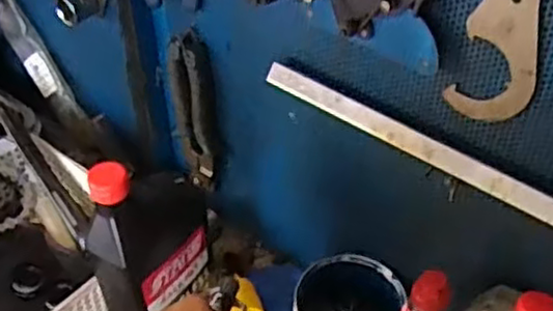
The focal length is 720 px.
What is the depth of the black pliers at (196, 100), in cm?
73.3
